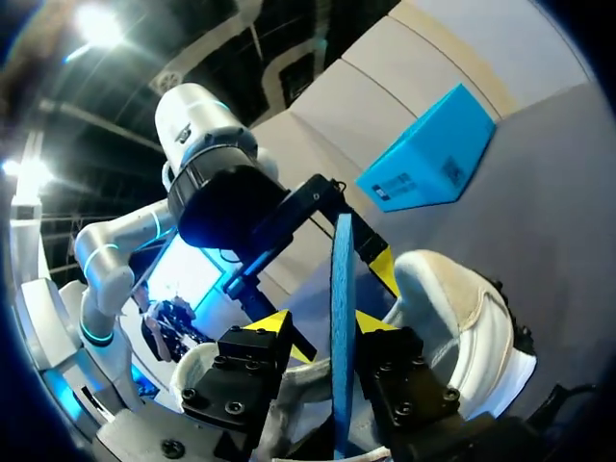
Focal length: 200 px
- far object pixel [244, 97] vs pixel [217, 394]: pixel [244, 97]
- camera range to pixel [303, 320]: 19.8 inches
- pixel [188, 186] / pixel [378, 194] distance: 21.6 inches
